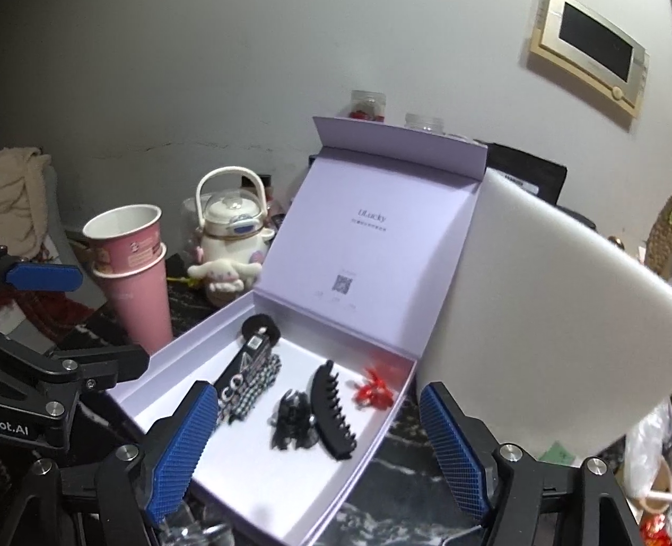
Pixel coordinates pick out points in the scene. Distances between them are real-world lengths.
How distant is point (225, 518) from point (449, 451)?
0.733 feet

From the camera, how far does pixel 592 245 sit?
0.161 metres

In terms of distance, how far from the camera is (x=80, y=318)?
2.479 feet

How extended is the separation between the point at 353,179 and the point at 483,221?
0.178 metres

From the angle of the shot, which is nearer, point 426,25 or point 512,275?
point 512,275

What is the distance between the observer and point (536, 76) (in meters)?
0.404

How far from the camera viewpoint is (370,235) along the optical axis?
0.378 meters

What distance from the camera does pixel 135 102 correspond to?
2.064ft

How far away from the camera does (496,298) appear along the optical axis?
0.844 ft

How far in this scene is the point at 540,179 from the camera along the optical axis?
11.82 inches

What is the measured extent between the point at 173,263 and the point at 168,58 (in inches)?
18.98

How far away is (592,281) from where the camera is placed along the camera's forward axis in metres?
0.165

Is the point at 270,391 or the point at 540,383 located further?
the point at 270,391

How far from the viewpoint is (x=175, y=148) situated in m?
0.660

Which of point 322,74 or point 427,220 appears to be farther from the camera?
point 322,74

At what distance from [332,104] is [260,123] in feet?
0.497

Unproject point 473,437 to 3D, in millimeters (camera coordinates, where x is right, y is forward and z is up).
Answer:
(40, 78, -46)

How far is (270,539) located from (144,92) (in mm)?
879

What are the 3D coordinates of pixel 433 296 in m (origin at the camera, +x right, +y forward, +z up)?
(0.103, 0.335, -0.024)

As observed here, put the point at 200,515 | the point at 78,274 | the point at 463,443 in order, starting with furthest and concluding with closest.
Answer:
the point at 200,515 → the point at 78,274 → the point at 463,443

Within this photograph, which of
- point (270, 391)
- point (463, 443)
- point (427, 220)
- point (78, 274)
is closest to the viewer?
point (463, 443)

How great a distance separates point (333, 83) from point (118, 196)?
686 millimetres

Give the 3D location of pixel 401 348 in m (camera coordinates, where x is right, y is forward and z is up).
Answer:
(0.069, 0.330, -0.078)
